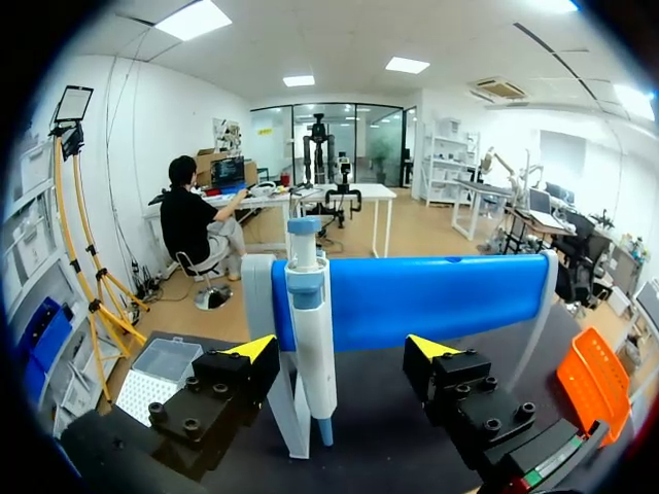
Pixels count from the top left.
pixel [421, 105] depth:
137 in.
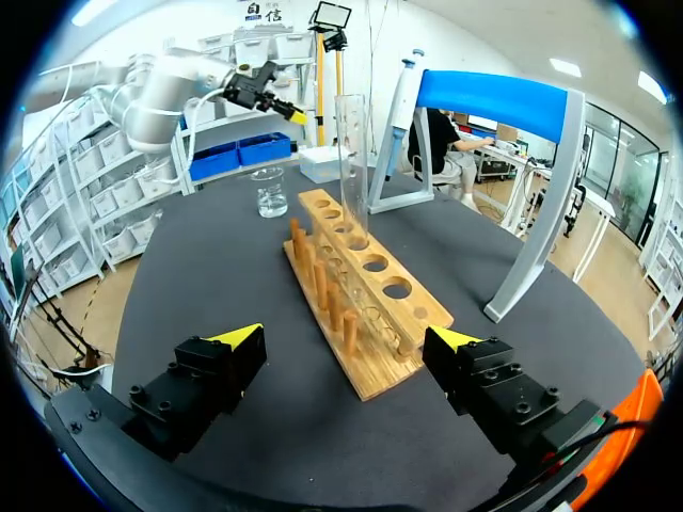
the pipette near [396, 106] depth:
11 in.
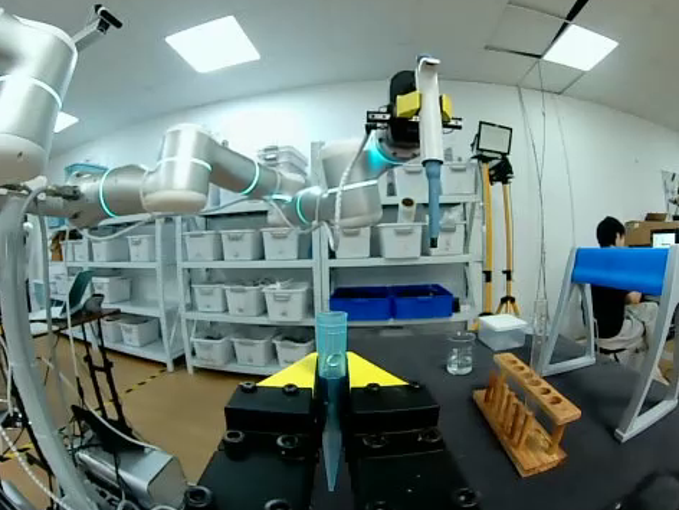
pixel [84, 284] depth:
46 in.
